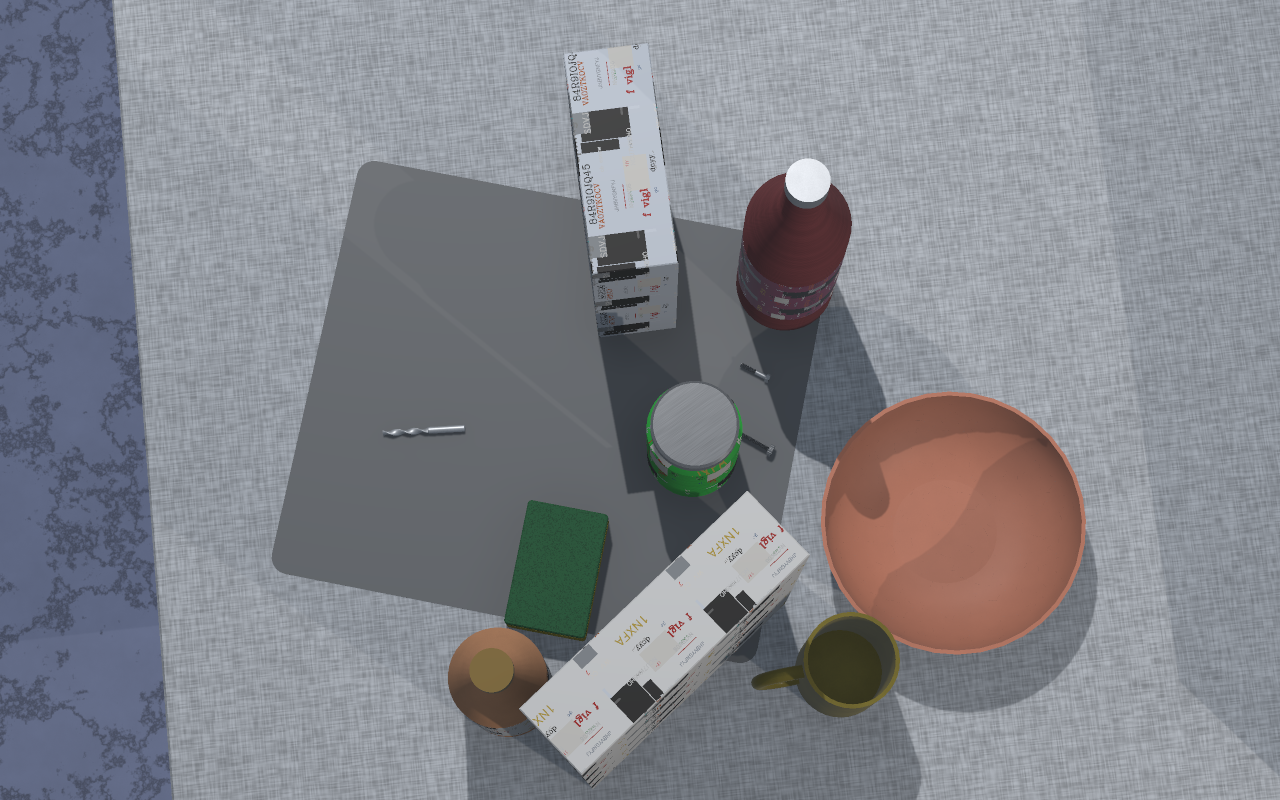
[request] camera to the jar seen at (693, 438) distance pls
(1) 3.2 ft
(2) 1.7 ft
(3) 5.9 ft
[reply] (3)
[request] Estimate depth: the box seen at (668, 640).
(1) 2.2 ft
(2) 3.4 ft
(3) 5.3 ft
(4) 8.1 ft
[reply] (3)
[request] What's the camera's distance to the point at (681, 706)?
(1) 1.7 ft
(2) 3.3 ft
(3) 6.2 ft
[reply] (3)
